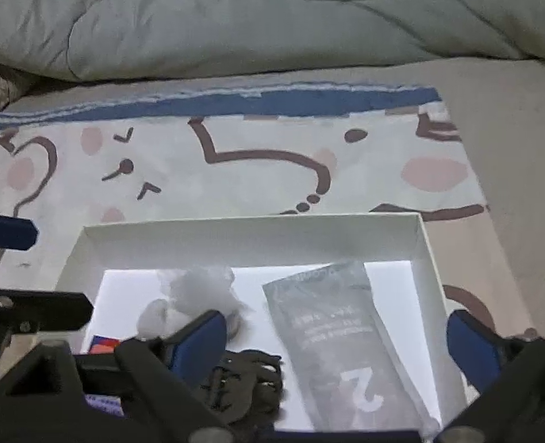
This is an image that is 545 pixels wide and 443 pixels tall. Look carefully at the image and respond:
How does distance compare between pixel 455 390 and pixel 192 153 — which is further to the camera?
pixel 192 153

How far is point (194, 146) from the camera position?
440 mm

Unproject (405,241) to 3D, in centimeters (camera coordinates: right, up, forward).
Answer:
(10.0, -1.6, 31.2)

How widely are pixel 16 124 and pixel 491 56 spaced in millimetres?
760

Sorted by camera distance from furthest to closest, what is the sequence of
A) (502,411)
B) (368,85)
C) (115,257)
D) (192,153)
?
(368,85) > (192,153) > (115,257) > (502,411)

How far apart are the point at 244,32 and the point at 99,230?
0.385m

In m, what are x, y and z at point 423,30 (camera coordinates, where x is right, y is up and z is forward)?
(0.216, 0.284, 0.561)

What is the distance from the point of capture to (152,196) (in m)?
0.418

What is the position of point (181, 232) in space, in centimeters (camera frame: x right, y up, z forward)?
(-7.1, -0.9, 32.6)

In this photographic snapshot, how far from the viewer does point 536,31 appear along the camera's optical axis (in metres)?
0.526

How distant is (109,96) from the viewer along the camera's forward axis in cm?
60.5

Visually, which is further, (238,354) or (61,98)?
(61,98)

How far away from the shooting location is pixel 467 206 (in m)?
0.336

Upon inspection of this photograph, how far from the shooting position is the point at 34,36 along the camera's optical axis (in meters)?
0.576

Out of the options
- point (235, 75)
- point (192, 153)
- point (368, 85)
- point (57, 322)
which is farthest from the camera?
point (235, 75)

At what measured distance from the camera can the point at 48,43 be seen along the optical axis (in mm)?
587

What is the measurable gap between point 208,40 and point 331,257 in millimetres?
409

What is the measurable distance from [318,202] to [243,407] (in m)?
0.217

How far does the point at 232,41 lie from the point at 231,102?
0.129m

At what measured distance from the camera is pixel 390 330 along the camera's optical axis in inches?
11.27

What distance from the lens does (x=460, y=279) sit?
0.292 metres

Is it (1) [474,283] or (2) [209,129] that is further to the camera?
(2) [209,129]

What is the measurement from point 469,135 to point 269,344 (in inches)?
13.25
